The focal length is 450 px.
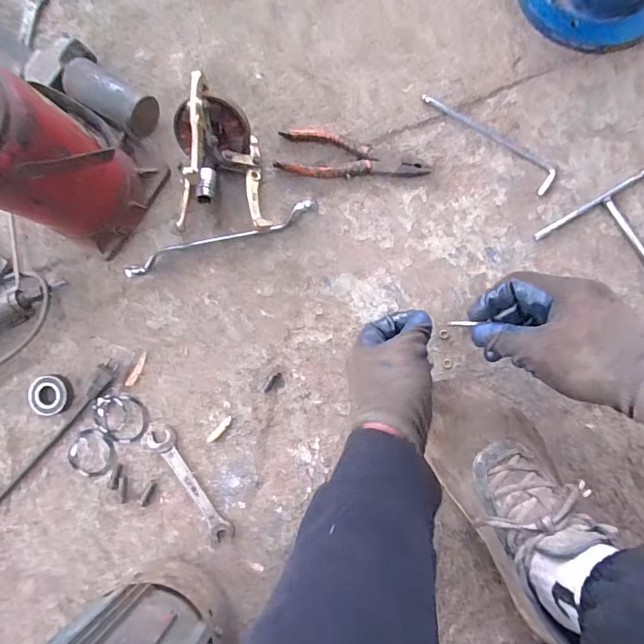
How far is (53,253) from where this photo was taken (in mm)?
589

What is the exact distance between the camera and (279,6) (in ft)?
1.883

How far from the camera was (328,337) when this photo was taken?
1.803 ft

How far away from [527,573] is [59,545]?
21.31 inches

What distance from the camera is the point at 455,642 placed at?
51.2 centimetres

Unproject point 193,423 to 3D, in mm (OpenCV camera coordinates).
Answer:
(-159, 125, 554)

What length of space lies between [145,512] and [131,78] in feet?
1.836

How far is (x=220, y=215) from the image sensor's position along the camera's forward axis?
57.1cm

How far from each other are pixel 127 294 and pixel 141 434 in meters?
0.178

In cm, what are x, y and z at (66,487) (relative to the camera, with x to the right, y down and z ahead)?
(-32.1, 20.8, 56.2)

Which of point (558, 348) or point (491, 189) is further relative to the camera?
point (491, 189)

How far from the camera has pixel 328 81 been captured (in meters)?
0.567

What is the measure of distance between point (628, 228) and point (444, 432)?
0.324 m

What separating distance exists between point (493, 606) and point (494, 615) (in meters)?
0.010

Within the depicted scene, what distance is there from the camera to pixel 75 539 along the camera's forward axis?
0.561 metres

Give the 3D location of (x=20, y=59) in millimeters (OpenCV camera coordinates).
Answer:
(-397, -345, 587)

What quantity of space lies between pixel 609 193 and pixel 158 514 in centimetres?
66.3

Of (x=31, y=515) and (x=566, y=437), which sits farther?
(x=31, y=515)

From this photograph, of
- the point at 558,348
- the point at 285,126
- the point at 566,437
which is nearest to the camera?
the point at 558,348

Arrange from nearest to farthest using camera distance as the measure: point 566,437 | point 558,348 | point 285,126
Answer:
point 558,348 → point 566,437 → point 285,126

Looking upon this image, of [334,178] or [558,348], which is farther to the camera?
[334,178]

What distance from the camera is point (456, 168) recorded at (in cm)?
55.0

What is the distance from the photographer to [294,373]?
551mm
